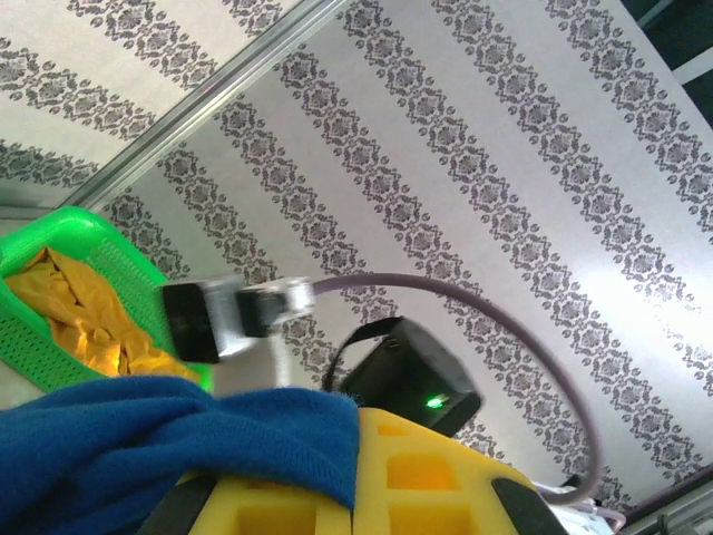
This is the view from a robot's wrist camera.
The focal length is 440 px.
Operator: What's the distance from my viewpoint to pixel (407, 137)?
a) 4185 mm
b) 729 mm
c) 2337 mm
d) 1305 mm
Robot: b
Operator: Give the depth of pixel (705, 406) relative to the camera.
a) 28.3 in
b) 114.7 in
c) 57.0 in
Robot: a
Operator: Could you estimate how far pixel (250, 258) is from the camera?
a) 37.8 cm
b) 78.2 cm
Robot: b
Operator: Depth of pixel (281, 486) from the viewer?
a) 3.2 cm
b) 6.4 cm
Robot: b
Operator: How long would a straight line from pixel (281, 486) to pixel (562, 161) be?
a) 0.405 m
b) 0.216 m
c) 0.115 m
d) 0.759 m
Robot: d
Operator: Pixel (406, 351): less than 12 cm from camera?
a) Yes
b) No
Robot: b
